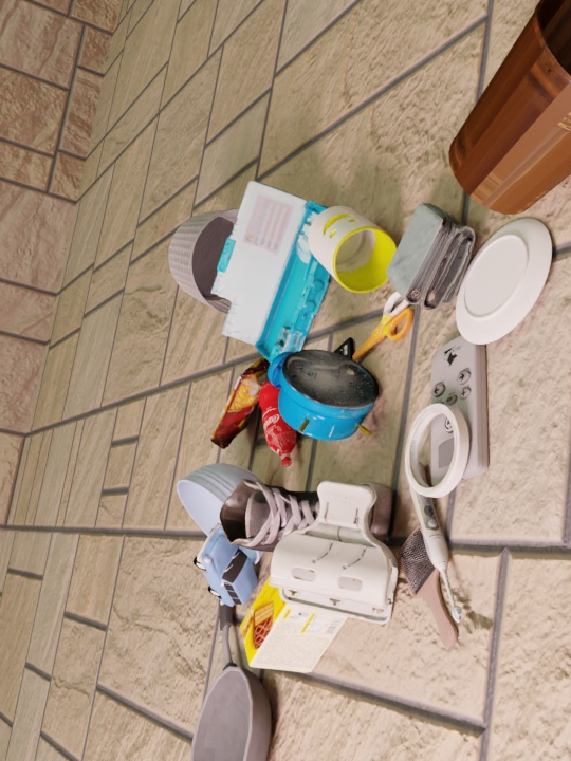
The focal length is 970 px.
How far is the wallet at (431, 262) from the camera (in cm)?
105.1
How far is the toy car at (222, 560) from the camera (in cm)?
124.8
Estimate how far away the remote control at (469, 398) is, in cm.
97.3
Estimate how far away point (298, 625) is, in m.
1.071
